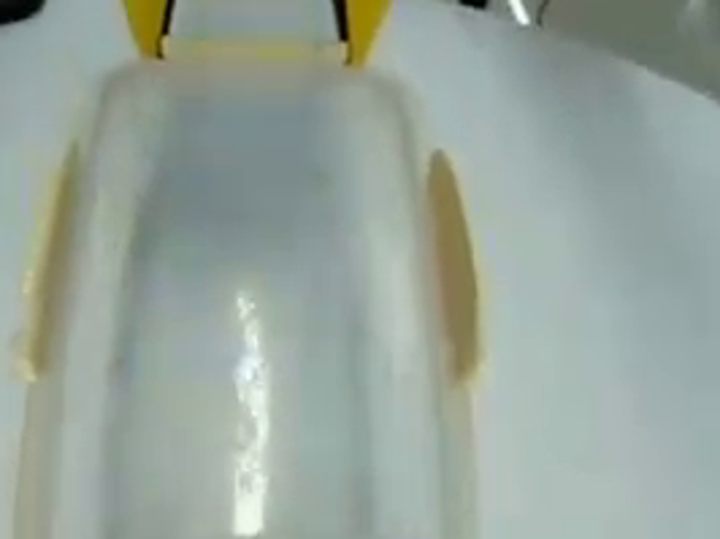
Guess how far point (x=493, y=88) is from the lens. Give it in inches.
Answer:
Maybe 15.7 in.
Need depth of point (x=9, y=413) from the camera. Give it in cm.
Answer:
Around 20.8 cm.
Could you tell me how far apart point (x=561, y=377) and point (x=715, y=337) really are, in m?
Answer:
I'd say 0.152 m.
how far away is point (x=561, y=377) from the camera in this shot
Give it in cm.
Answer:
28.7 cm or so.
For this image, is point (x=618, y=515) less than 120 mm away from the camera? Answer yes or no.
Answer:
No.
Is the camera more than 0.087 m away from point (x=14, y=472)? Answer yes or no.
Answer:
Yes.
